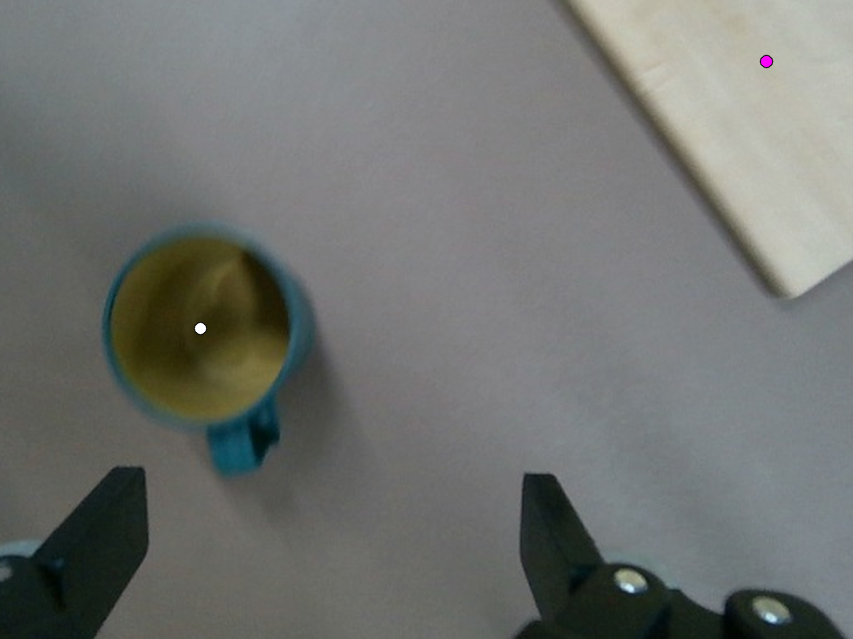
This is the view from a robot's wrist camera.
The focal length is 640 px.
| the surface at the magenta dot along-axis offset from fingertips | 20.7 cm |
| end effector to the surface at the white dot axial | 19.3 cm |
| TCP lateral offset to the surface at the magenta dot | right: 23.0 cm |
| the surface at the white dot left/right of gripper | left |
